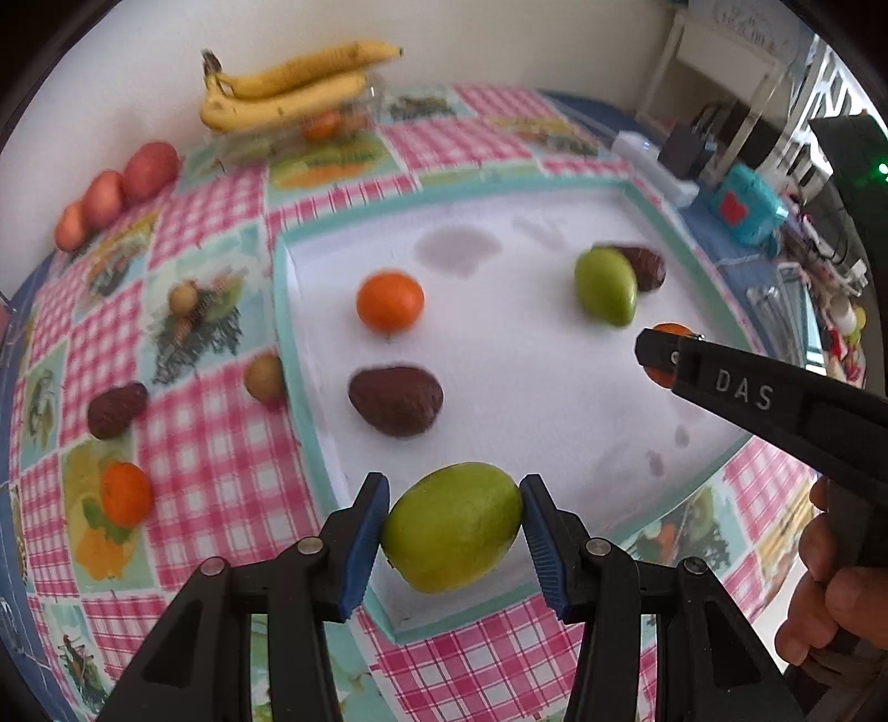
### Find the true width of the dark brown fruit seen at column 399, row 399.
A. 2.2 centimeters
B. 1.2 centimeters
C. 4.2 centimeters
C.

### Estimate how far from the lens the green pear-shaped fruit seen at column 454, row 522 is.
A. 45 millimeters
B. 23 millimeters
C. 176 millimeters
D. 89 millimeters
D.

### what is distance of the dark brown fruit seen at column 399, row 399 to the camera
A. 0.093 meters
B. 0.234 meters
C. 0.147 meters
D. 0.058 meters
C.

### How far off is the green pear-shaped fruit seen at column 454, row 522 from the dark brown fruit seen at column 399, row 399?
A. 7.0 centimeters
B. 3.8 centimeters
A.

